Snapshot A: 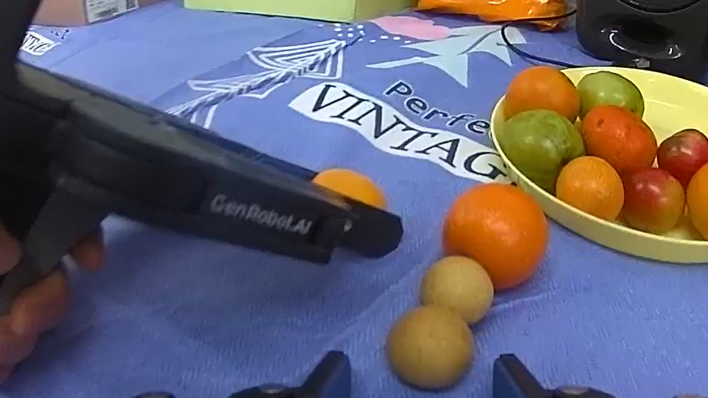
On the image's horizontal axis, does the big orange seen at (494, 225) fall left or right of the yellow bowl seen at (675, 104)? left
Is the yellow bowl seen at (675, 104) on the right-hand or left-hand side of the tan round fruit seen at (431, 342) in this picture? right
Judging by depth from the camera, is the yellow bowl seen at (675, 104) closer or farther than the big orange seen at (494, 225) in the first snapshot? farther
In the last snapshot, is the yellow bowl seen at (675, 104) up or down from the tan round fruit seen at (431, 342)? up
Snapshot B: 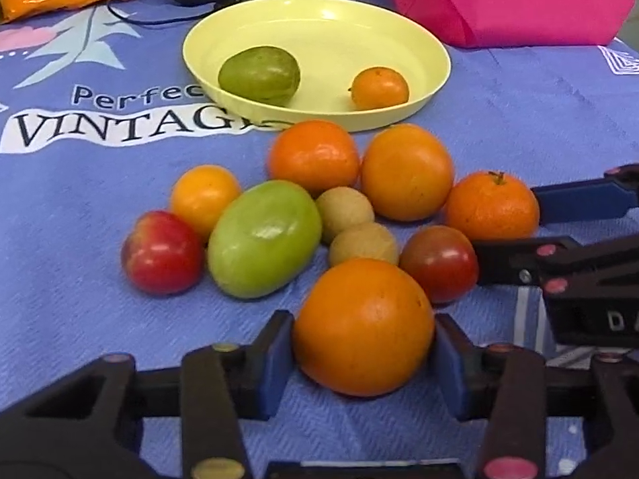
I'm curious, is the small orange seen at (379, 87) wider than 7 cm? no
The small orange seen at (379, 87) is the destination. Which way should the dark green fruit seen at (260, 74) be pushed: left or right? right
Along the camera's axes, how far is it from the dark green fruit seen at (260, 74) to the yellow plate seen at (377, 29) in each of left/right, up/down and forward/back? 7.0 cm to the right, then 6.9 cm up, then 11.9 cm forward
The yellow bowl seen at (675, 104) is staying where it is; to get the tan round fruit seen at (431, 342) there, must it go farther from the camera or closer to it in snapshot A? farther
